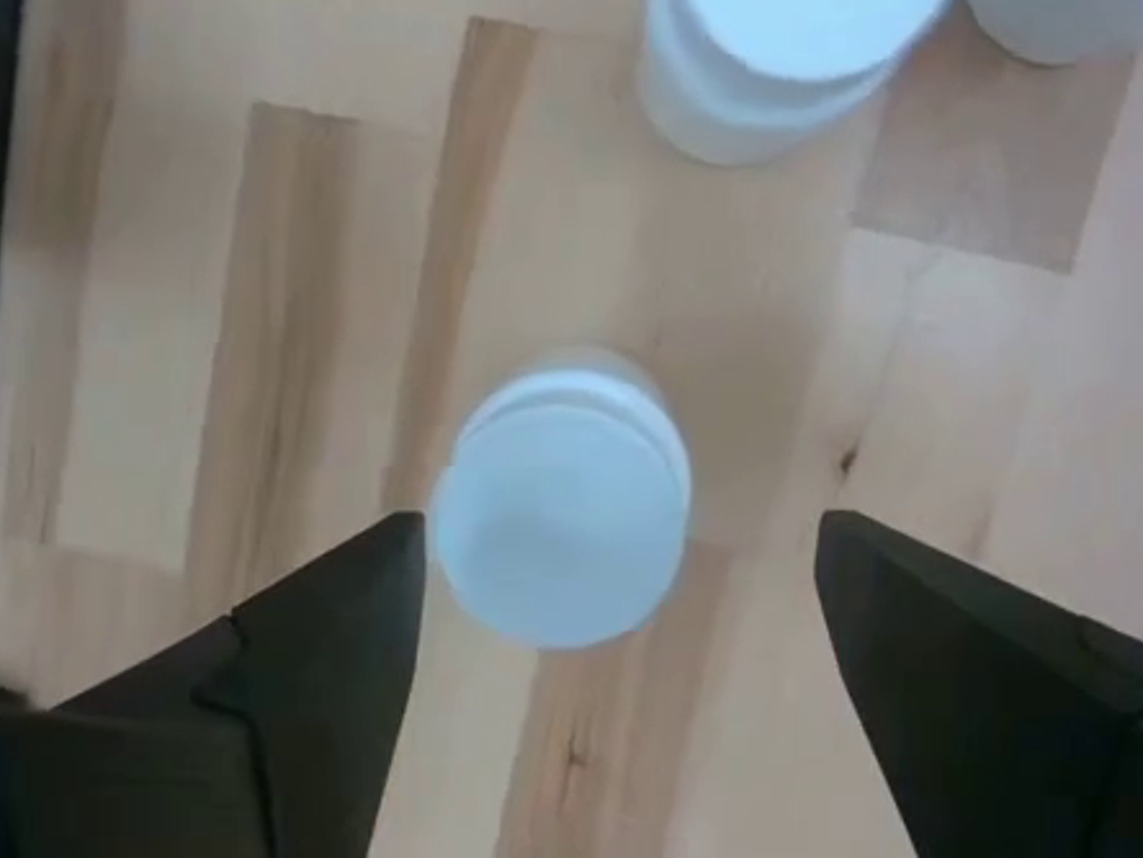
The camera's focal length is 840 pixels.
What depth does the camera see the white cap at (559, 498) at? About 115 millimetres
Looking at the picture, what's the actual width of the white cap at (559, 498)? About 34 millimetres
